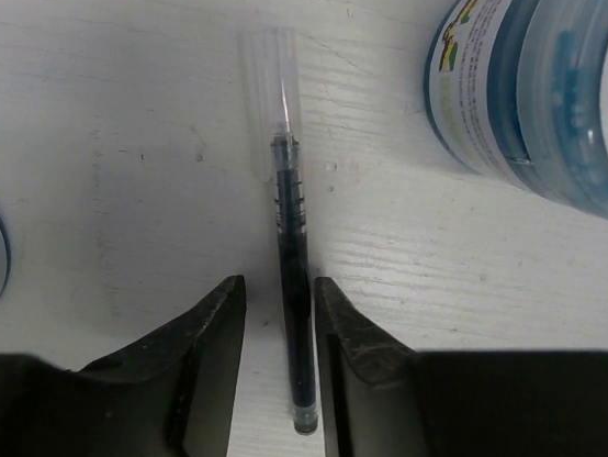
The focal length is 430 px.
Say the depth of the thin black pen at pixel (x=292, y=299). 5.8 inches from the camera.
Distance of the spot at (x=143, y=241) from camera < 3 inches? No.
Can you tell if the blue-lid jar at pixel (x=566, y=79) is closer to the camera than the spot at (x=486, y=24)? Yes.
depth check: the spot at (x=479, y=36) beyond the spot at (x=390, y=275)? No.
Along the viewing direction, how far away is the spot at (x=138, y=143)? Maybe 5.2 inches.
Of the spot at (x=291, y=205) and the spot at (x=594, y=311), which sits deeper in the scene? The spot at (x=594, y=311), by depth.
